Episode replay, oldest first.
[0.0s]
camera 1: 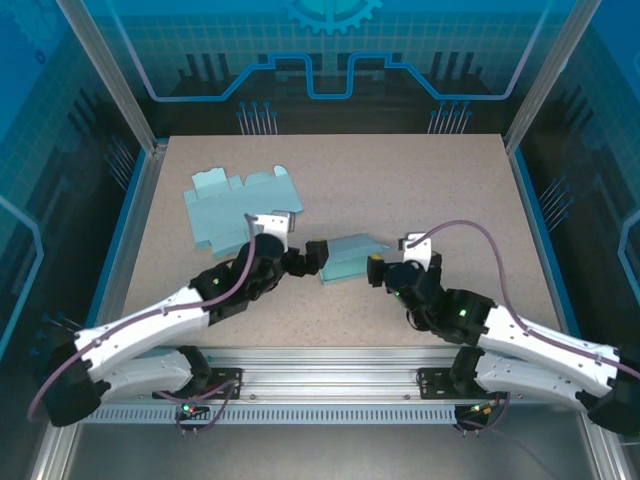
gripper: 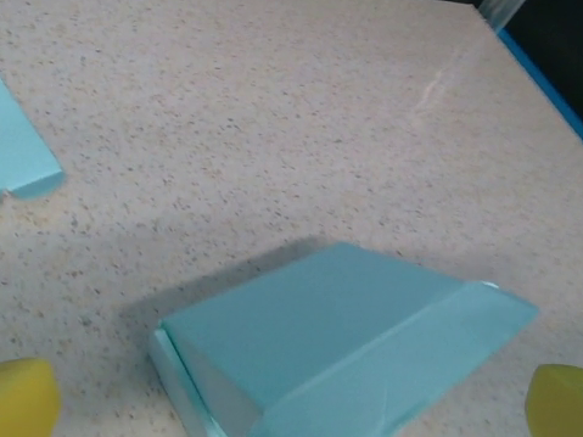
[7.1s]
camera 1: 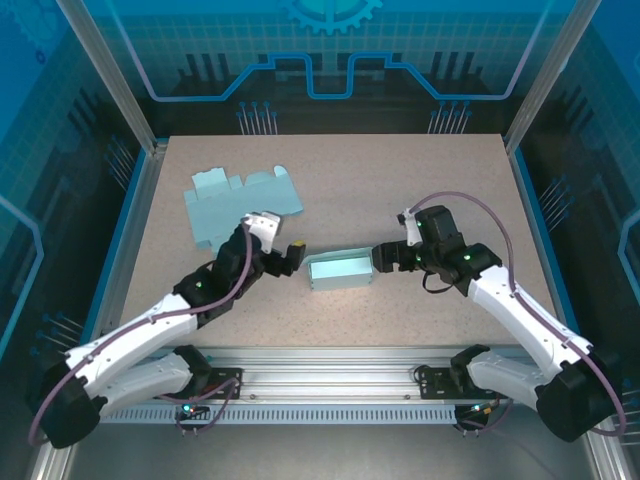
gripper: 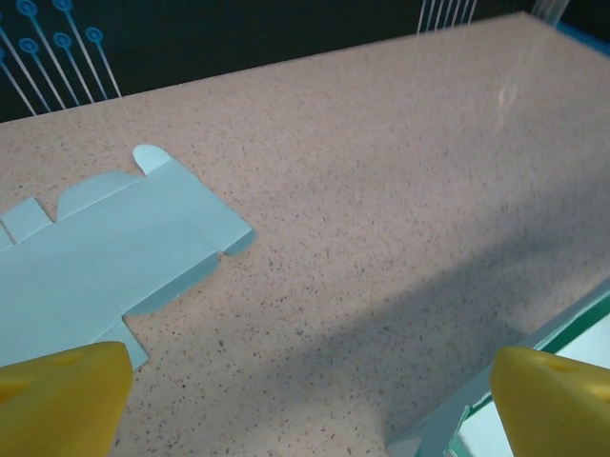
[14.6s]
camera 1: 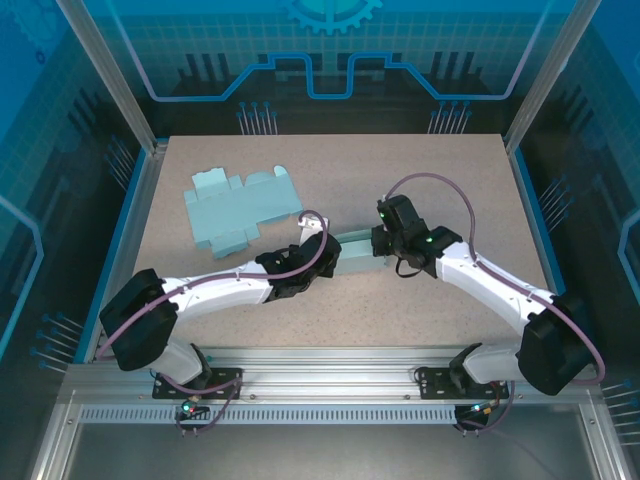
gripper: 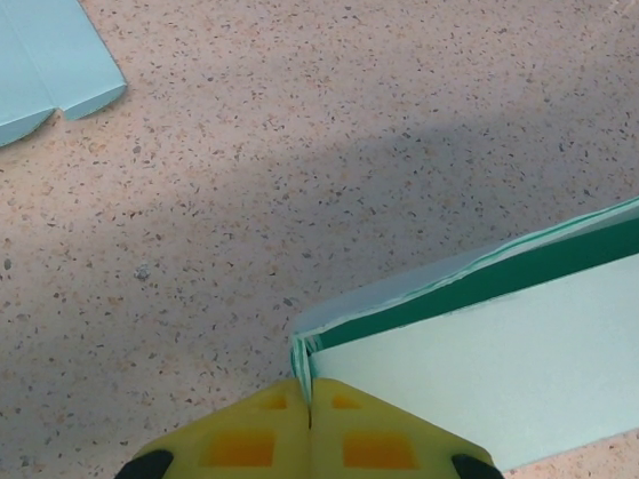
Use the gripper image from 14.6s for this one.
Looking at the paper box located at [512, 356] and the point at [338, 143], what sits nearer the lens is the paper box located at [512, 356].
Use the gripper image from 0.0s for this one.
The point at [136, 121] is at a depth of fifteen inches.
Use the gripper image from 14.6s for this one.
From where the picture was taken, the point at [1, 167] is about nine inches away.
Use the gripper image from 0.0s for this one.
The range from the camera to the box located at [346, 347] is nine inches.
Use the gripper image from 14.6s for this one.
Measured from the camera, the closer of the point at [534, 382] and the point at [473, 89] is the point at [534, 382].
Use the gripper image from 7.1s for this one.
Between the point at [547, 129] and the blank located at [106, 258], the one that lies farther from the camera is the point at [547, 129].
